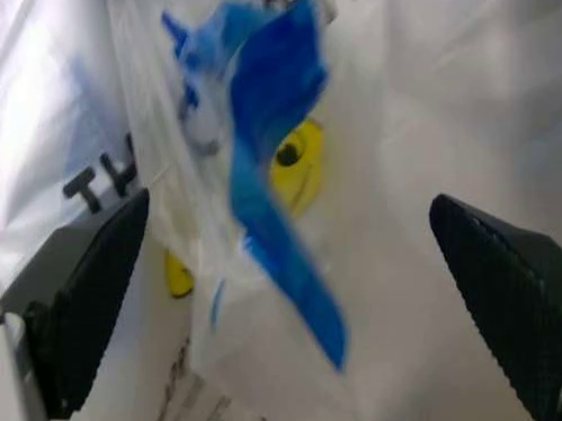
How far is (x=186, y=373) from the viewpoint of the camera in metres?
0.286

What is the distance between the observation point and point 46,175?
0.182 meters

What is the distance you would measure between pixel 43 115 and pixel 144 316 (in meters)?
0.111

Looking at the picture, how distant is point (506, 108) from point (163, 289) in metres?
0.304

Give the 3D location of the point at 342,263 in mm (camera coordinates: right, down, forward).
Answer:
(59, 38, 353)

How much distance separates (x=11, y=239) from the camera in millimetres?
172

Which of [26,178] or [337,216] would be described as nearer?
[26,178]

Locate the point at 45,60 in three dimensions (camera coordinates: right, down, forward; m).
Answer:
(-0.124, -0.060, 0.184)

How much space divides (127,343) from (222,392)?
4.53 inches

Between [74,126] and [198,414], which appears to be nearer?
[74,126]

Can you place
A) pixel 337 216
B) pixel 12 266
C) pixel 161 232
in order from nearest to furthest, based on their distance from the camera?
pixel 12 266, pixel 161 232, pixel 337 216

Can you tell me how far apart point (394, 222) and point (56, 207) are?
26.5cm

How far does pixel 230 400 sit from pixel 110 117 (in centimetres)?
21.4

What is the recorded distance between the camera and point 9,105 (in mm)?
173

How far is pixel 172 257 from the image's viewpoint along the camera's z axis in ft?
0.878

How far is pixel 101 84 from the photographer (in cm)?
20.6

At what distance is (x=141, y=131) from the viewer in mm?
226

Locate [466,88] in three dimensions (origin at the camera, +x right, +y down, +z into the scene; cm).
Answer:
(15.4, -7.6, 31.2)

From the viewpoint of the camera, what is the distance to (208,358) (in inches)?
12.32

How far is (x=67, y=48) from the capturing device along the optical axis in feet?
0.631

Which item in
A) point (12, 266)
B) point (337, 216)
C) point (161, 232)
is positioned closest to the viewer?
point (12, 266)

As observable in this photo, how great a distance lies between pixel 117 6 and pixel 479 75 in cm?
28.1
